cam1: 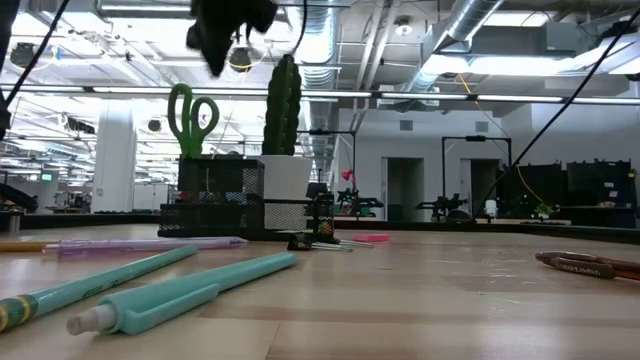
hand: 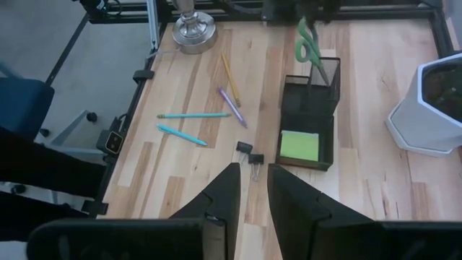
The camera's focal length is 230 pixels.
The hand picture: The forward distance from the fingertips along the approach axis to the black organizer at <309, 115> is 37.7 centimeters.
